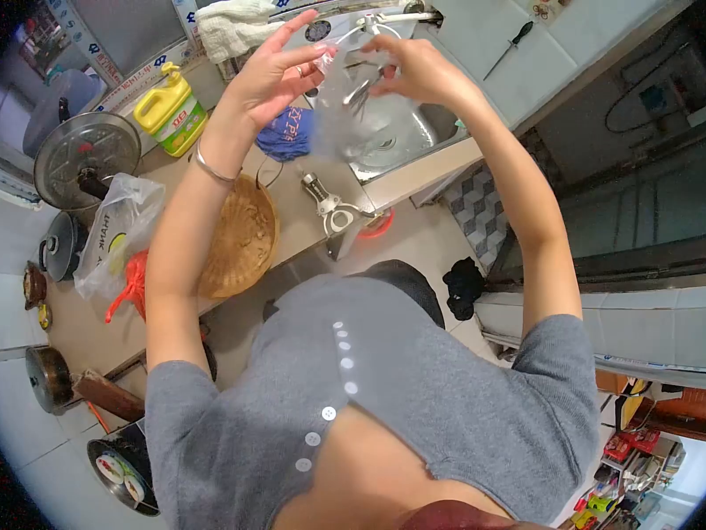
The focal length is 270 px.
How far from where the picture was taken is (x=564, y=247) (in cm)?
24.9

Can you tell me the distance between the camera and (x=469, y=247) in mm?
1447

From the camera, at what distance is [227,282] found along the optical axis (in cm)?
55.7

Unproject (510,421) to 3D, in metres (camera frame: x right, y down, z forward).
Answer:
(0.120, 0.124, 0.158)

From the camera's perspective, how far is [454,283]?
142.6cm

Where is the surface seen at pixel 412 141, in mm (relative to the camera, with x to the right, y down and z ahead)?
(197, -416, 830)

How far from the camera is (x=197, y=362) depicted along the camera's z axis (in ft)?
0.799

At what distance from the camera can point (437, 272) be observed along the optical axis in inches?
56.06

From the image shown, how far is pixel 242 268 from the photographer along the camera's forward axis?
564 millimetres

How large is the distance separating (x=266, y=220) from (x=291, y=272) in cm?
82.8

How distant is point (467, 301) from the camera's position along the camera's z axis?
1416 mm

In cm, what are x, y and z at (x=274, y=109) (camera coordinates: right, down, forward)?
(-8.0, -15.3, 23.0)

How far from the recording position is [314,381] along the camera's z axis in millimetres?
202

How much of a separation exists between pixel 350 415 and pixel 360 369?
0.042m
